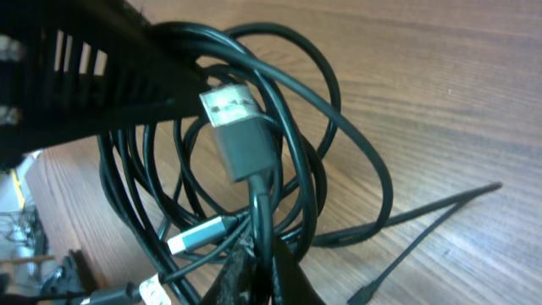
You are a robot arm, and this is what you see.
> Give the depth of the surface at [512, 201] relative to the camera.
Roughly 0.242 m.
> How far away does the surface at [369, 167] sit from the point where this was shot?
Roughly 0.313 m.
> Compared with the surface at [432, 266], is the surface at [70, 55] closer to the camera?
Yes.
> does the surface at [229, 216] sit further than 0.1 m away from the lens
Yes.
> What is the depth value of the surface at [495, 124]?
Roughly 0.269 m.
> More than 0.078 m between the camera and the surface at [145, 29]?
Yes.
